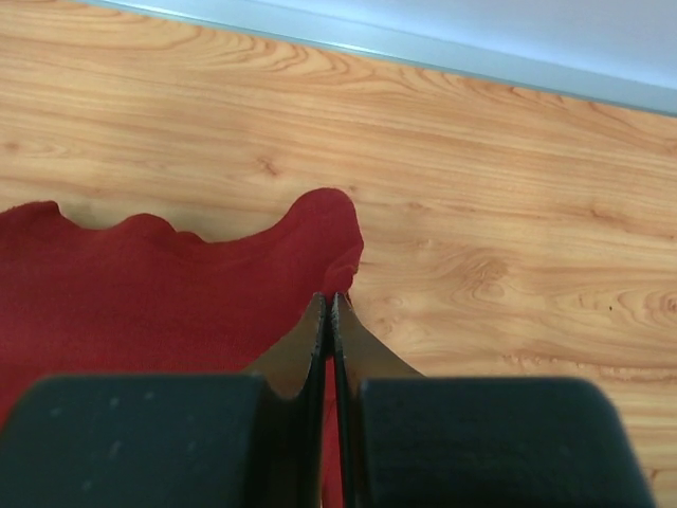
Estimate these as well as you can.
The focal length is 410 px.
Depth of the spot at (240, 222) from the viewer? Around 25.7 centimeters
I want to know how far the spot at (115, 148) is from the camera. Around 24.8 centimeters
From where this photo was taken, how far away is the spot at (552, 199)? Around 30.0 centimeters
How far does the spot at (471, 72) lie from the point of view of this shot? Around 30.3 centimeters
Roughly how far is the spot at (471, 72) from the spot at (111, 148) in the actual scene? Around 25.4 centimeters
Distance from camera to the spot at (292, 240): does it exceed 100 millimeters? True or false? True
